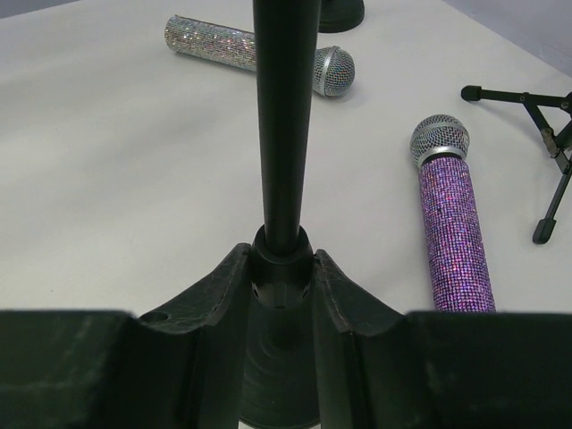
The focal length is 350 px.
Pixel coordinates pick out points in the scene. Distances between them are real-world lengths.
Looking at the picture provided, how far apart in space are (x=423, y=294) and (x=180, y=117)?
0.962 feet

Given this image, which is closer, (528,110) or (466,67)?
(528,110)

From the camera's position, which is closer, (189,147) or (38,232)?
(38,232)

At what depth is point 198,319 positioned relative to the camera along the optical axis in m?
0.07

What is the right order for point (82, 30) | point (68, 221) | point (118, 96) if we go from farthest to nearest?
point (82, 30) → point (118, 96) → point (68, 221)

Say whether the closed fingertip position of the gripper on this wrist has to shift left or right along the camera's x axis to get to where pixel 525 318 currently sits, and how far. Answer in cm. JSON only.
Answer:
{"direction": "right", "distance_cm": 2.6}

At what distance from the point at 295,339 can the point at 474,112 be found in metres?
0.32

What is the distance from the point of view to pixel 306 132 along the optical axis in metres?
0.09

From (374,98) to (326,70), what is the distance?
0.231 feet

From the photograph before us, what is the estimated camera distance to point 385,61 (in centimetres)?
43.4

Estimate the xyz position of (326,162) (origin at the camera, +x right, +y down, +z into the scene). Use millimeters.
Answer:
(38, -50, 339)

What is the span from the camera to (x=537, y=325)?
3.3 centimetres

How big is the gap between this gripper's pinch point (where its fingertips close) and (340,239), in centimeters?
15.0

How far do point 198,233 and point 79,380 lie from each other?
10.58 inches

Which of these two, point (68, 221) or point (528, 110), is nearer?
point (68, 221)

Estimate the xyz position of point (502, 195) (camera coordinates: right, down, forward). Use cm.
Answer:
(19.9, -1.7, 32.0)

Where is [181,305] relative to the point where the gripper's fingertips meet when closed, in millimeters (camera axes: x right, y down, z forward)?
(-23, 4, -65)

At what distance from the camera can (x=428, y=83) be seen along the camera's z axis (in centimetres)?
41.0

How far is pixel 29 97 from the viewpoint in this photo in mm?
389

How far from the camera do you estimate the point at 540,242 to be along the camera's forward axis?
287 millimetres

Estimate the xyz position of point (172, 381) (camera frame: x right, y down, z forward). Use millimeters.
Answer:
(-18, 26, 54)

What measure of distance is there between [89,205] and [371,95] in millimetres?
312

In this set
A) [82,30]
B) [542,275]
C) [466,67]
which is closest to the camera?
[542,275]

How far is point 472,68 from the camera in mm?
429

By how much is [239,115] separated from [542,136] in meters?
0.31

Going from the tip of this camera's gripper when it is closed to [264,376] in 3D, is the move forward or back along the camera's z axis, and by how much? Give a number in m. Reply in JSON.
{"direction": "forward", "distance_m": 0.073}

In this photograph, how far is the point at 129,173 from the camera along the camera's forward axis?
0.33 metres
